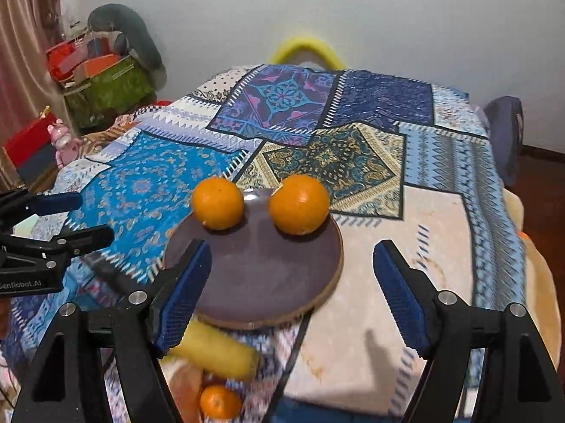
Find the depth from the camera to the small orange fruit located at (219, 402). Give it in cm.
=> About 14.9 centimetres.
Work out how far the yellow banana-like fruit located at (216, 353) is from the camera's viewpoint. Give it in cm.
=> Roughly 16.9 centimetres from the viewpoint.
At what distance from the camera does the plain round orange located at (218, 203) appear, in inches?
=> The depth is 11.5 inches.
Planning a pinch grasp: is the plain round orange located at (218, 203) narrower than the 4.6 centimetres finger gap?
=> nope
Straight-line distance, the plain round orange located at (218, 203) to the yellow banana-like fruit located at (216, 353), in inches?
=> 6.6 inches
